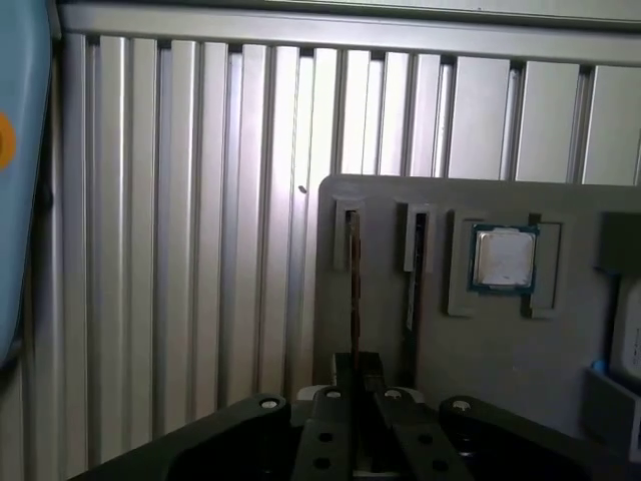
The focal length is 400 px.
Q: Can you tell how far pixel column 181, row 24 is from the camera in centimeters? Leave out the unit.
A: 21.8
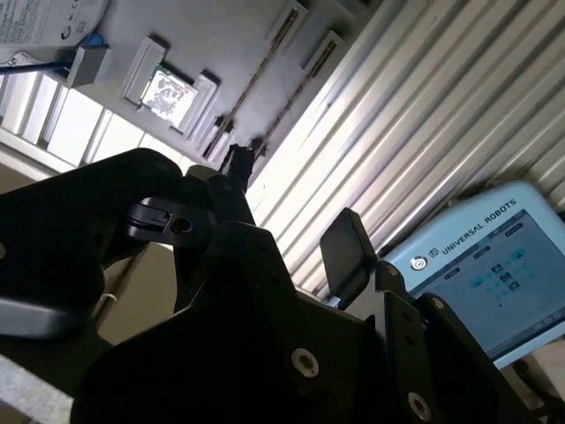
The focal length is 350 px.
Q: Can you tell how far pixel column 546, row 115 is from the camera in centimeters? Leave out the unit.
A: 31.4
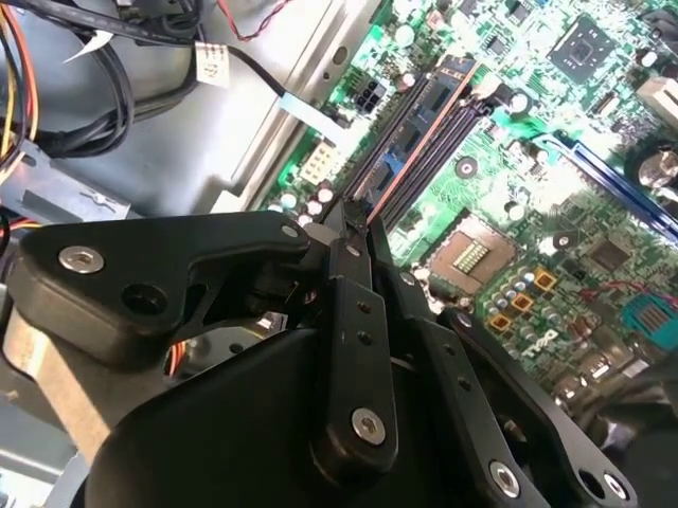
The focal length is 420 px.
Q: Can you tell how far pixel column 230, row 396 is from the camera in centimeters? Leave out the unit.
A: 6.6
